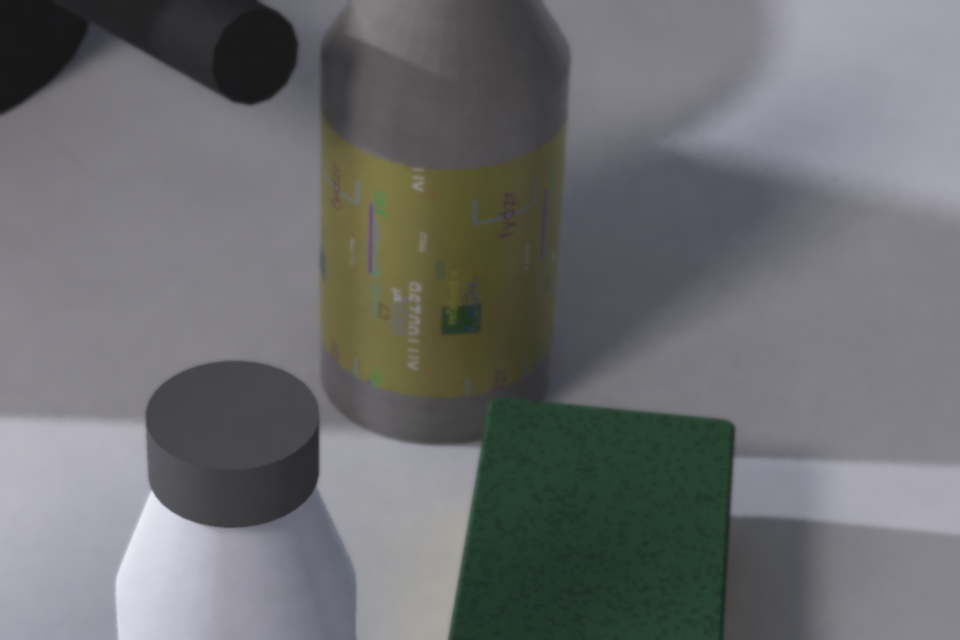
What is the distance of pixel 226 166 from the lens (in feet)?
2.530

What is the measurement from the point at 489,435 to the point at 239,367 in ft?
0.483

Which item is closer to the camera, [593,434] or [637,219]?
[593,434]

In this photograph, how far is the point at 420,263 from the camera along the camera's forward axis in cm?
64.5

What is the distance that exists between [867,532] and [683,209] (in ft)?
0.450

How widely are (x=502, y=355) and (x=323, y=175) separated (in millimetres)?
61

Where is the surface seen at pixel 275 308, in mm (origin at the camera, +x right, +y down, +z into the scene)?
(-53, -3, 720)

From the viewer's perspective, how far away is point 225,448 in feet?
1.548

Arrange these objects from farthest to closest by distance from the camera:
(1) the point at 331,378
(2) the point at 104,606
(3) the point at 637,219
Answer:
1. (3) the point at 637,219
2. (1) the point at 331,378
3. (2) the point at 104,606

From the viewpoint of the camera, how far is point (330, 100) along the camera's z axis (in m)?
0.637

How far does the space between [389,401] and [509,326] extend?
0.036 metres

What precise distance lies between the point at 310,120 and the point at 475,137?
174 millimetres

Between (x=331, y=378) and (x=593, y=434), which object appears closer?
(x=593, y=434)

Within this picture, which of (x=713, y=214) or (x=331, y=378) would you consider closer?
(x=331, y=378)

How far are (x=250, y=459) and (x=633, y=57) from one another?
0.379 metres

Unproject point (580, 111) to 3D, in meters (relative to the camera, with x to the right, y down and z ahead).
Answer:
(0.029, -0.060, 0.800)

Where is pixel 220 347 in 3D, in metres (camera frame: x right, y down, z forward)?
(-0.066, 0.007, 0.706)

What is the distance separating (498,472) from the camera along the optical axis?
61.8 cm

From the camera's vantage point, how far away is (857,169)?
2.563 ft

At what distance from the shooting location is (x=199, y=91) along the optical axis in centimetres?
80.1

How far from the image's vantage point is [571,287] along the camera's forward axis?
0.731 meters

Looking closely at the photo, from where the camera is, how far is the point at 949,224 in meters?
0.761

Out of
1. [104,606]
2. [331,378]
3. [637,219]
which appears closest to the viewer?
[104,606]
